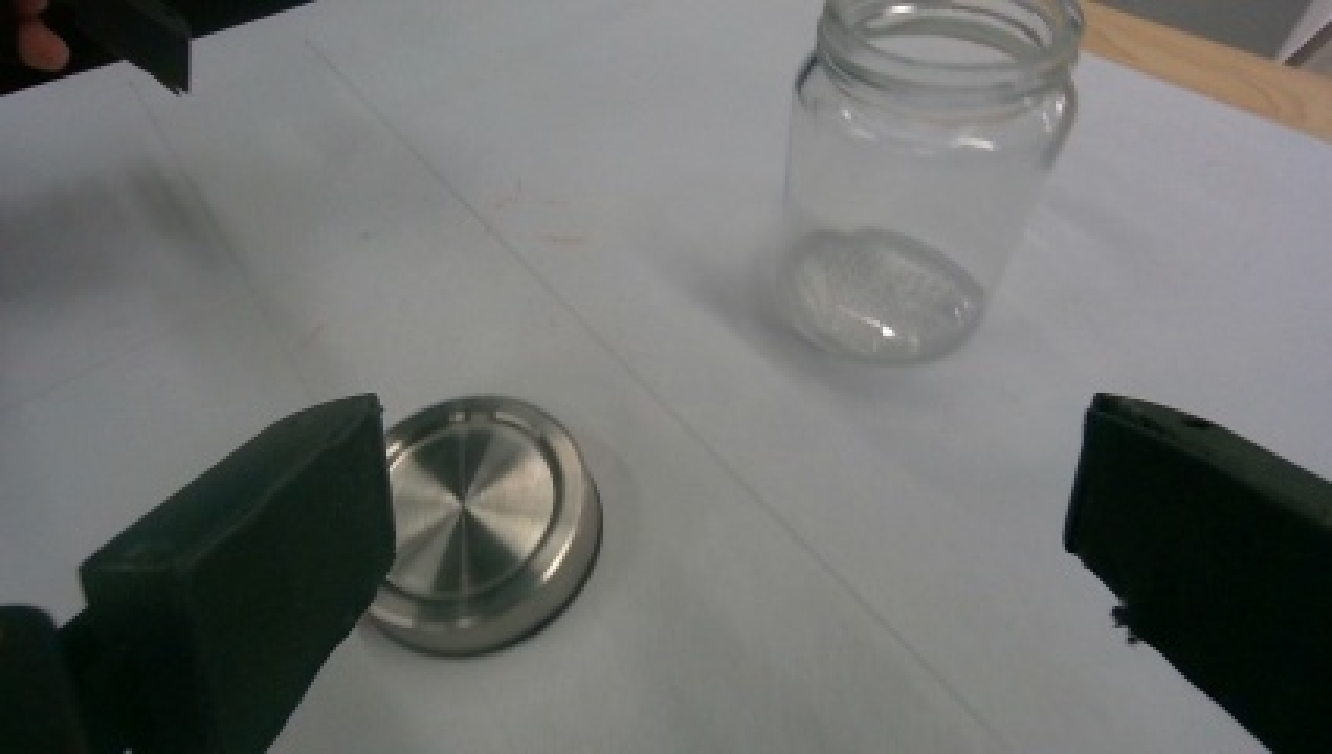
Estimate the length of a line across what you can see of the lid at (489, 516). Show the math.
Actual size ≈ 7.4 cm
Edges: (475, 655), (503, 396)
Size in the image = √((503 − 475)² + (655 − 396)²) = 261 px
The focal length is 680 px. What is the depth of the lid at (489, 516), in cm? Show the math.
Depth = focal length × actual size ÷ size in the image = 680 × 7.4 ÷ 261 = 19.3 cm
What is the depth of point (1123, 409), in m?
0.079
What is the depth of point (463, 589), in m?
0.175
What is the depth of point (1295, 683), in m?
0.064
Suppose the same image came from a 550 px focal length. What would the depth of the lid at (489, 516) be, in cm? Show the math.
Depth = focal length × actual size ÷ size in the image = 550 × 7.4 ÷ 261 = 15.6 cm
